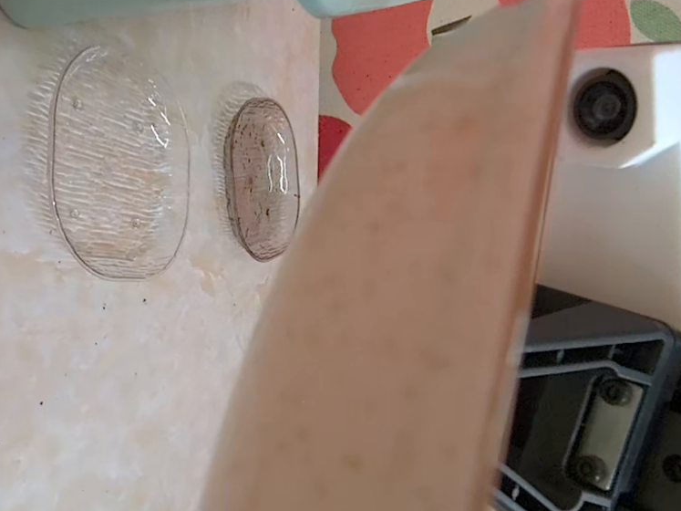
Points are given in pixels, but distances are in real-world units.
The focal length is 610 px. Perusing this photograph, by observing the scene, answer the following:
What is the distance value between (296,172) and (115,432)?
36.5cm

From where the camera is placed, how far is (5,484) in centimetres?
31.7

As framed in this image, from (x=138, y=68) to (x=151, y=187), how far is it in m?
0.082

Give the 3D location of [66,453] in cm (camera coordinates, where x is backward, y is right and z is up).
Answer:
(-36.1, -17.4, -11.7)

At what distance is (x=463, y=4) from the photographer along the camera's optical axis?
2.545 ft

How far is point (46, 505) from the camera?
1.130 ft

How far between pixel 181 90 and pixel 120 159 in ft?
0.322

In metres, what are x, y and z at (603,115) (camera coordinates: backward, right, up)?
(-0.204, 0.076, 0.039)

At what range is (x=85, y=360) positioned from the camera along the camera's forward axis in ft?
1.237

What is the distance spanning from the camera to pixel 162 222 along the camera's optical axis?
1.508 feet

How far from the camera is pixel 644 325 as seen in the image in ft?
0.605

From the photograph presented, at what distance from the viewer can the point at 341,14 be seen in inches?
10.97

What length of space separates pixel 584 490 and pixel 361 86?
691 millimetres

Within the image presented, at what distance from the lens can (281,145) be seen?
0.658 metres

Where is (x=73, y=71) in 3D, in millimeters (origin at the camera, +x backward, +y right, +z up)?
(-369, -172, 111)

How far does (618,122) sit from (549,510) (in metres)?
0.106

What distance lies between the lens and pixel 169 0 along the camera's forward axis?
0.291 metres
